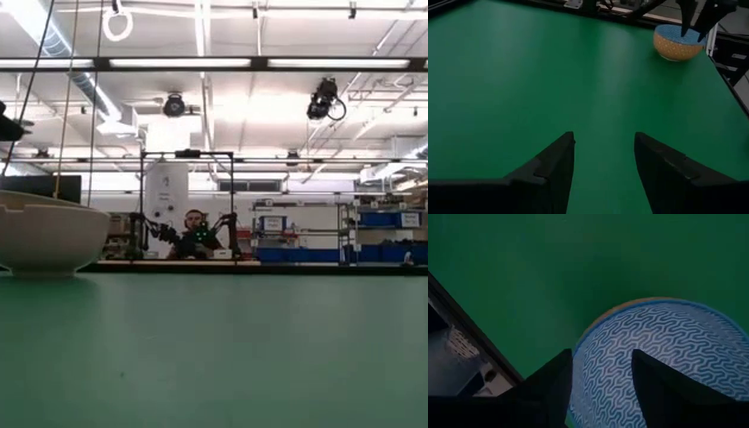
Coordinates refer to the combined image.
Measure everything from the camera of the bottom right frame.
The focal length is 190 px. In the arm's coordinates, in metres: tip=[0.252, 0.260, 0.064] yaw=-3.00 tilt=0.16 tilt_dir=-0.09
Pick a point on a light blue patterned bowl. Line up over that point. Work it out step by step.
Light blue patterned bowl: pixel (672, 356)
Spot straight below the gripper: (603, 347)
Gap right in the picture ≈ 0.041 m
Gap up in the picture ≈ -0.003 m
Picture right, in the arm's axes = (cos(yaw), sin(yaw)) = (cos(-3.00), sin(-3.00)) = (-0.990, -0.141)
Picture up, in the arm's axes = (-sin(yaw), cos(yaw)) = (0.141, -0.990)
Move = gap right × picture right + gap up × picture up = 0.041 × (-0.990, -0.141) + (-0.003) × (0.141, -0.990) = (-0.041, -0.003) m
Target = tip + move = (0.252, 0.260) + (-0.041, -0.003) = (0.211, 0.257) m
Length of the move = √((-0.041)² + (-0.003)²) = 0.041 m
Lined up to begin with (within 0.02 m)? 0.041 ≥ 0.02, so no
